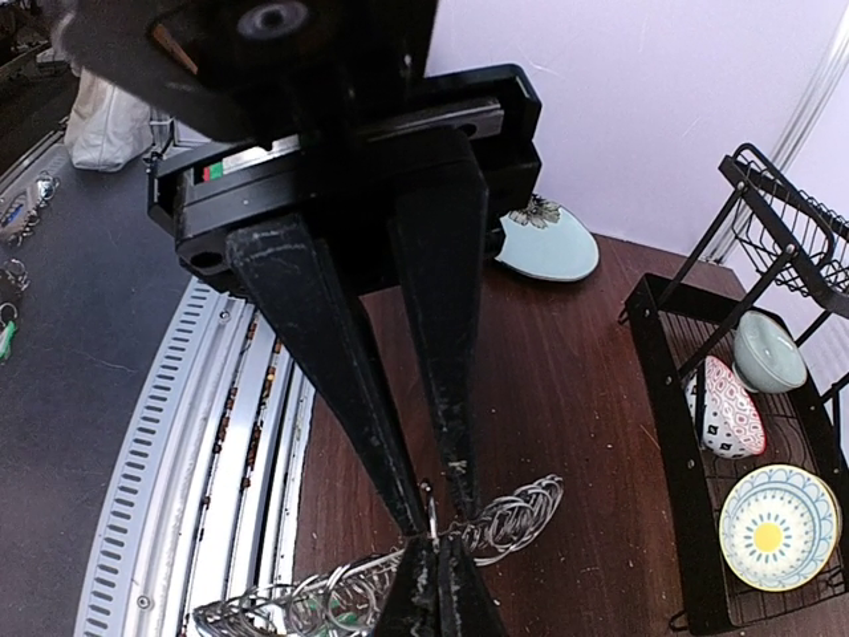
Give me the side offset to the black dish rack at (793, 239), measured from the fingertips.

11.2 inches right

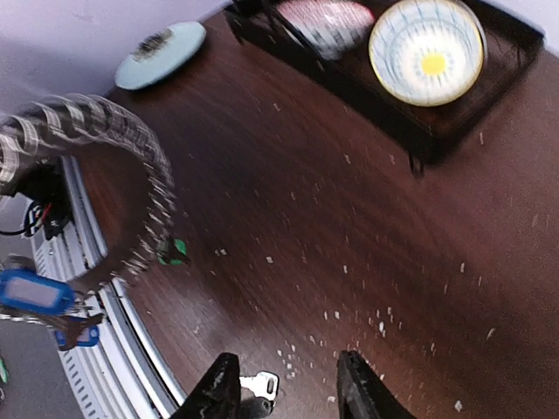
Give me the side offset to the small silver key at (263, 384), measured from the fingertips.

0.8 inches left

